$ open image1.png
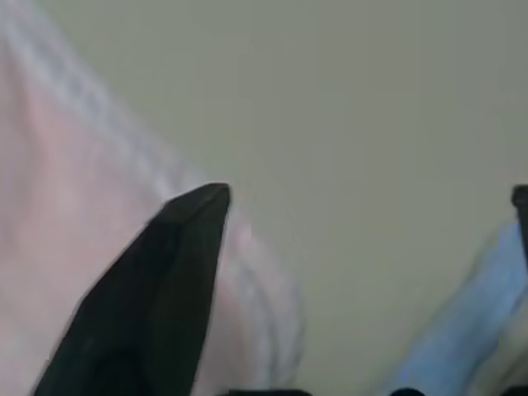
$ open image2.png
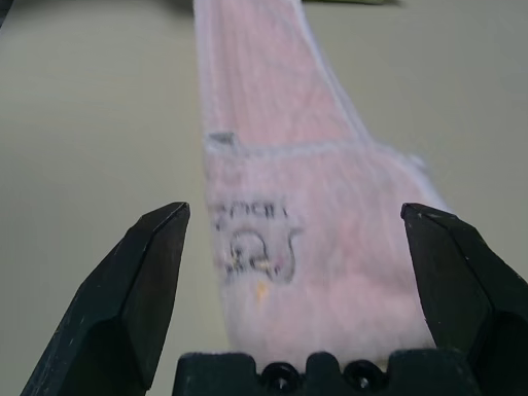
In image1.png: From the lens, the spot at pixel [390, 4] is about 307 mm away.
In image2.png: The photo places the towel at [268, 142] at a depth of 264 mm.
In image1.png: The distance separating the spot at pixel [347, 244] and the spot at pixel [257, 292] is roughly 44 mm.
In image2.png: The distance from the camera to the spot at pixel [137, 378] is 85 mm.
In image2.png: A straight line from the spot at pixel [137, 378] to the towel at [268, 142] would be 196 mm long.
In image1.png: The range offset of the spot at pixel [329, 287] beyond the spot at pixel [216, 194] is 87 mm.
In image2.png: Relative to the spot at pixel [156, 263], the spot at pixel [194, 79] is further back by 216 mm.
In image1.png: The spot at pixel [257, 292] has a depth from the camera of 196 mm.
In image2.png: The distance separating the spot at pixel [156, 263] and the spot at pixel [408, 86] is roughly 320 mm.
